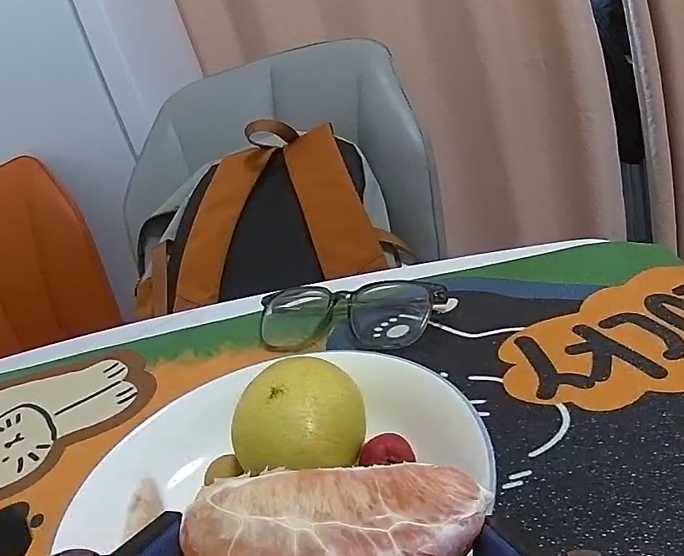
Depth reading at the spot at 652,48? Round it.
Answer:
130 centimetres
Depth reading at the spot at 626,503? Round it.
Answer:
23 centimetres
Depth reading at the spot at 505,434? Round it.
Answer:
30 centimetres
